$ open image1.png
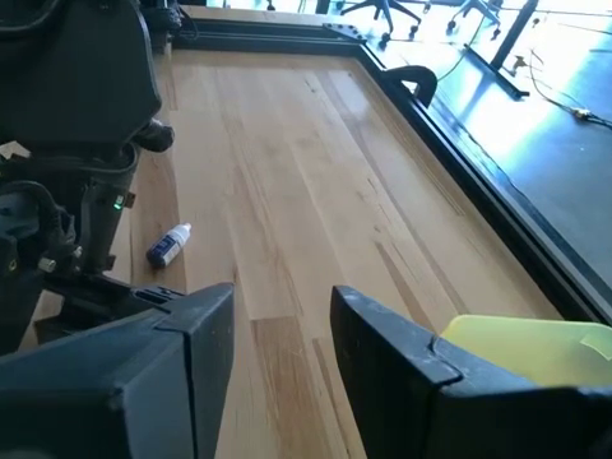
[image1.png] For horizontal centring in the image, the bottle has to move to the right.
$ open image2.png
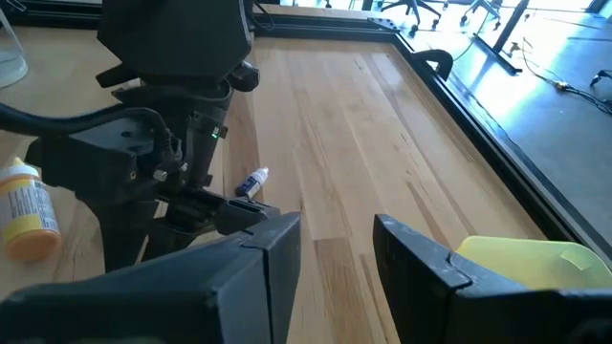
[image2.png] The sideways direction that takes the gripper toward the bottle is left.
